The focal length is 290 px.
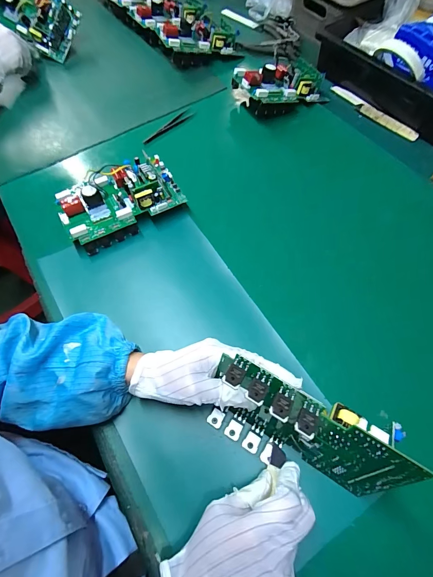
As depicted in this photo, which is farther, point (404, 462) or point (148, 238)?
point (148, 238)

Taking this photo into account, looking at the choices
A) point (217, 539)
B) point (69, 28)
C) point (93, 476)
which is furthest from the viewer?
point (69, 28)

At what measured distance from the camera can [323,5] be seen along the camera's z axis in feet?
2.133

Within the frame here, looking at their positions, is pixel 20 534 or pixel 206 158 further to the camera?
pixel 206 158

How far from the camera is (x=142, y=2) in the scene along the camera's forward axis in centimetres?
72.9

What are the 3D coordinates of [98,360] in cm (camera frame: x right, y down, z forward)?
(-11.8, 7.2, 29.4)

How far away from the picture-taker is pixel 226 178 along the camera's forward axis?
66.5 centimetres

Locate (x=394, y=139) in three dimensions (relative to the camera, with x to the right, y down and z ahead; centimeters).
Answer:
(33.7, -28.2, 55.5)

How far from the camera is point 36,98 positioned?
610 millimetres

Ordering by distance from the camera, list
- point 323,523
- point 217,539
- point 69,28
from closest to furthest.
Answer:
point 217,539 → point 323,523 → point 69,28

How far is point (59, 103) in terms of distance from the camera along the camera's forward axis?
59.4 cm

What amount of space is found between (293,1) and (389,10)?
226 millimetres

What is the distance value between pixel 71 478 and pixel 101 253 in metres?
0.294

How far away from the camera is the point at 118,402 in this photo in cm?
31.9

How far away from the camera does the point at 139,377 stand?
0.296 metres

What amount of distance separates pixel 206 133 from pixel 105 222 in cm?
31.7

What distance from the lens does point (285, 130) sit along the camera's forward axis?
601 millimetres

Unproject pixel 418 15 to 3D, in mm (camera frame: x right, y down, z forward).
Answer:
(408, -552, 593)

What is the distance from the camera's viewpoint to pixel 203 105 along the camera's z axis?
59.0 centimetres

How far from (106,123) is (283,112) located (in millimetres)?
343

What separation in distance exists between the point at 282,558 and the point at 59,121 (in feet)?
2.414

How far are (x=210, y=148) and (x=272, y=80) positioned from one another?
0.553 feet
